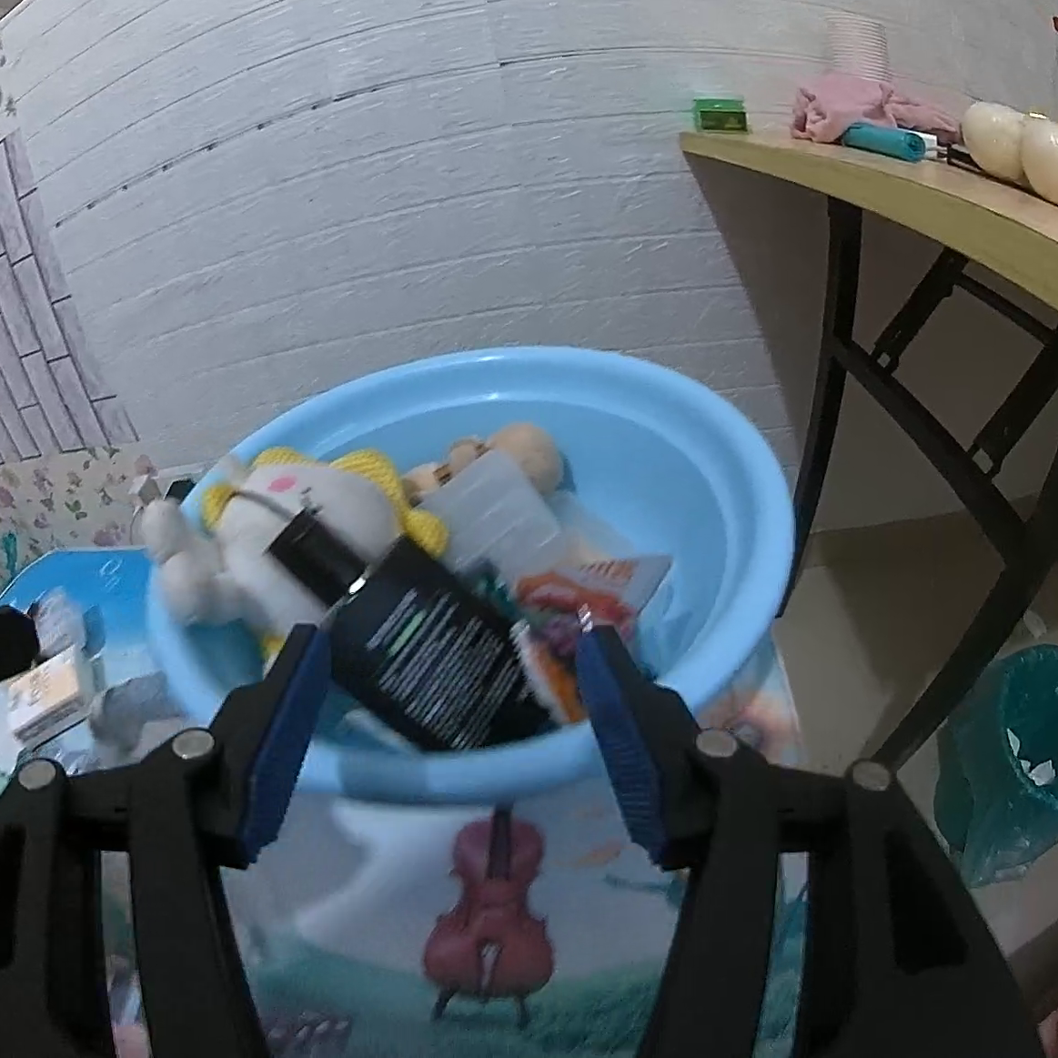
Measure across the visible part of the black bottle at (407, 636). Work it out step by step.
True size ≈ 5.6 cm
Endpoints: (356, 698), (456, 578)
Size in the image = √((456 − 356)² + (698 − 578)²) = 156 px
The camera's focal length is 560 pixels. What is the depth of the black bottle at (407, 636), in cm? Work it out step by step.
Depth = focal length × true size ÷ size in the image = 560 × 5.6 ÷ 156 = 20.1 cm
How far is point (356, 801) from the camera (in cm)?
11.8
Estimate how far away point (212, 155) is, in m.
0.568
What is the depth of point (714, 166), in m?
0.530
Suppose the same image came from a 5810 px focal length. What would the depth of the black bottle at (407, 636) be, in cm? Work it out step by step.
Depth = focal length × true size ÷ size in the image = 5810 × 5.6 ÷ 156 = 208.6 cm
